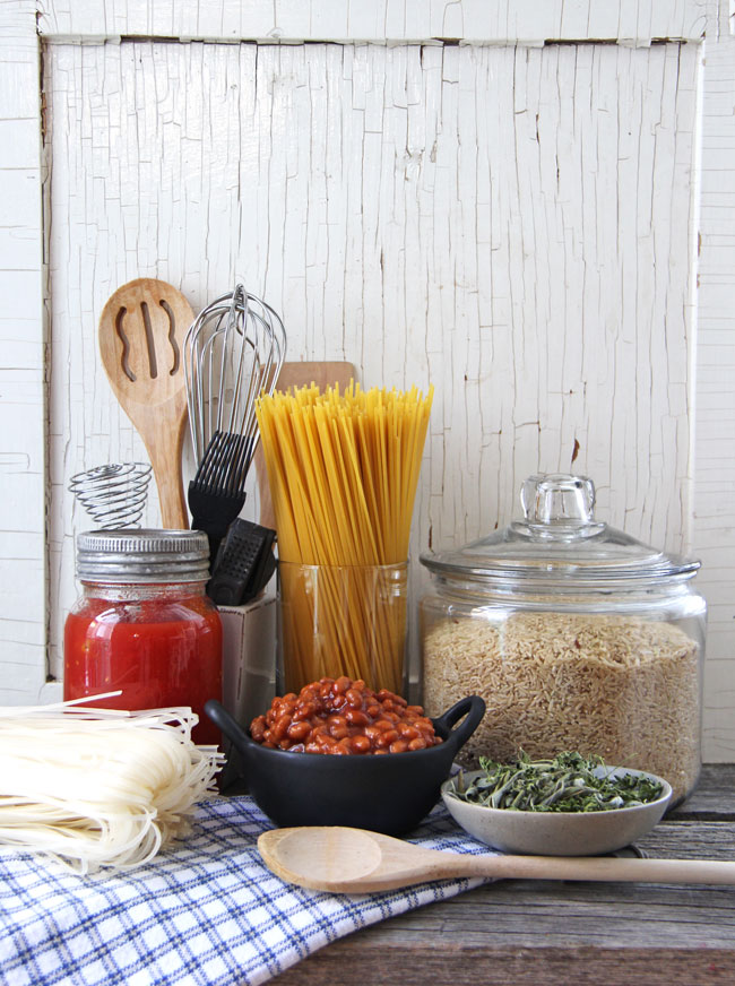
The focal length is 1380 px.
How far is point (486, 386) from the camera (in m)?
1.045
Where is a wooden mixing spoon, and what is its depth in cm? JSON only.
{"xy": [150, 377], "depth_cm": 103.0}
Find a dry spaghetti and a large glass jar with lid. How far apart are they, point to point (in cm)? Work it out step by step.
Dry spaghetti: at (343, 525), depth ~ 92.5 cm
Large glass jar with lid: at (569, 638), depth ~ 85.6 cm
Offset across the image ~ 15.7 cm
Depth offset = 92.5 - 85.6 = 6.9 cm
Total distance = sqrt(offset across the image**2 + depth offset**2) = sqrt(15.7**2 + 6.9**2) = 17.1 cm
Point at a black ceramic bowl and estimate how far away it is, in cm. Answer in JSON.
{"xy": [349, 777], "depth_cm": 78.0}
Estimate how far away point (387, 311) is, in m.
1.044
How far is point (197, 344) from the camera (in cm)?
102.6
